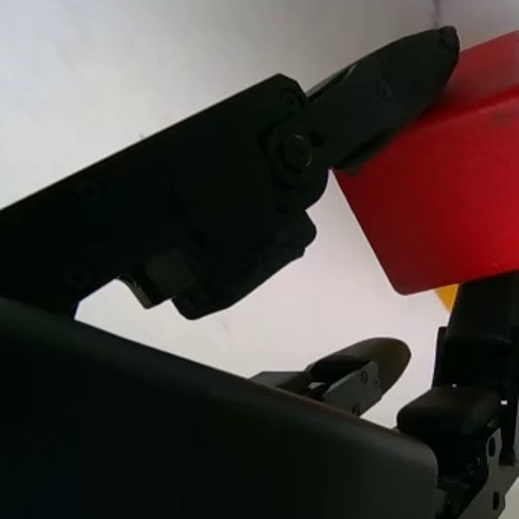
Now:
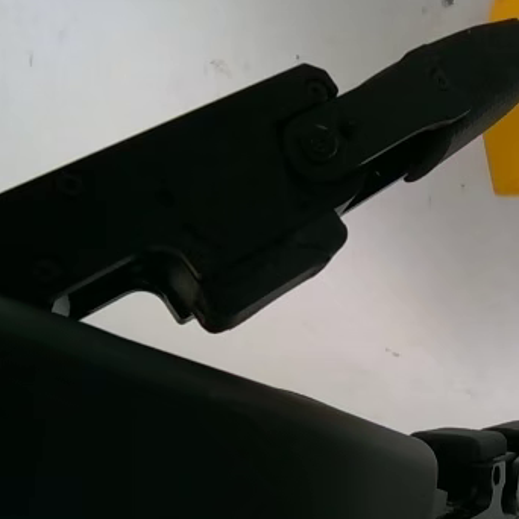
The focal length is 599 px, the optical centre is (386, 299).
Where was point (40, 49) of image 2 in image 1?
hidden
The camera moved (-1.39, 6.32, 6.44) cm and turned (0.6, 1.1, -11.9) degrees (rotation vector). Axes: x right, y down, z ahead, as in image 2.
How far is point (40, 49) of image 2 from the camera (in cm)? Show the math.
Match in image 1: hidden, so can't triangulate
Estimated depth ≈ 26.2 cm
